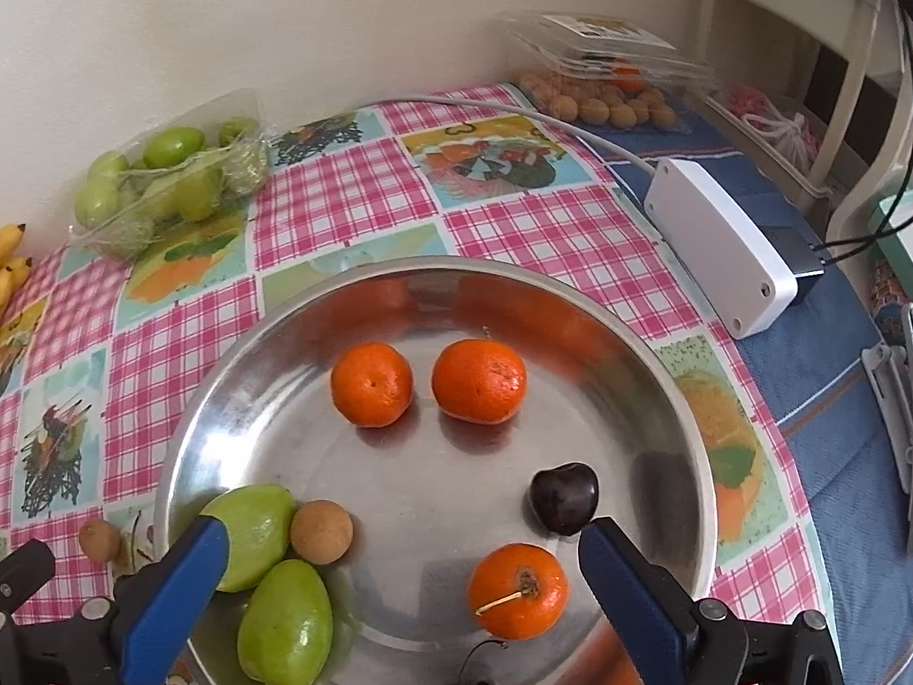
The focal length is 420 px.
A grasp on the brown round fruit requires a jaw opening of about 2.6 centimeters.
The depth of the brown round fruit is 16.1 centimeters.
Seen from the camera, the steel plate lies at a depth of 19.8 centimeters.
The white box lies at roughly 17.9 centimeters from the camera.
